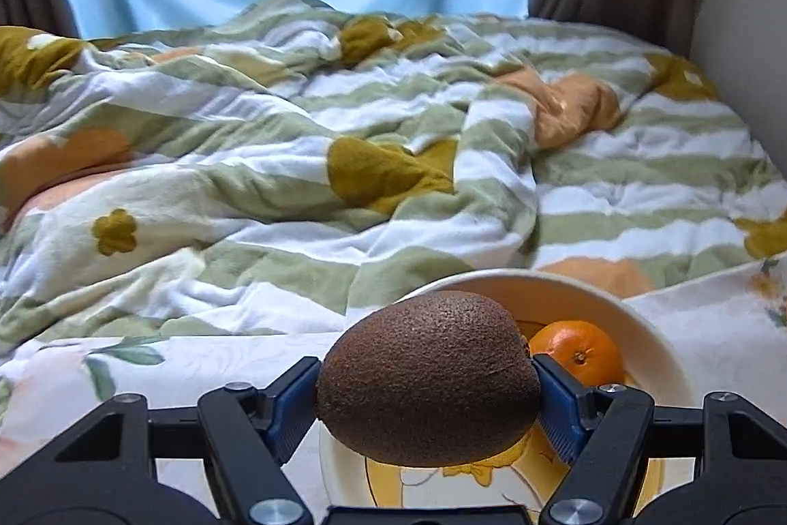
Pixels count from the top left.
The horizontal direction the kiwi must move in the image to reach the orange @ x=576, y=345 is right.
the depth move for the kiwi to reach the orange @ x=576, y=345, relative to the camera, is farther
